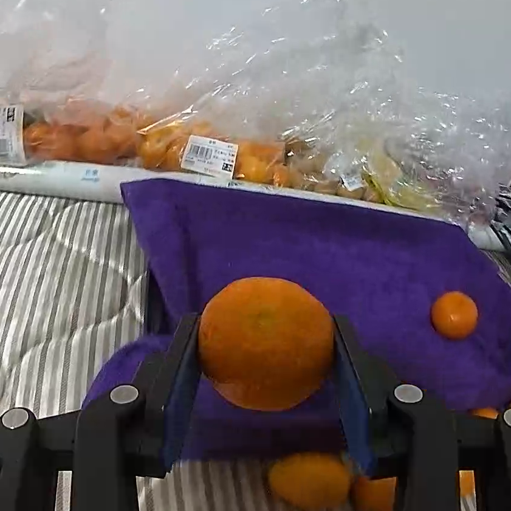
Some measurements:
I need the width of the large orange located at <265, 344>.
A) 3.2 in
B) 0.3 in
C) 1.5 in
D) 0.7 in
C
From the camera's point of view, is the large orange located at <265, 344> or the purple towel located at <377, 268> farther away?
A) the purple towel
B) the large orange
A
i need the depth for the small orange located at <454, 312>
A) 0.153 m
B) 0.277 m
B
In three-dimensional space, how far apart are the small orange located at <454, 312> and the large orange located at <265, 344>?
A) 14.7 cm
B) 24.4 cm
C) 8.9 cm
B
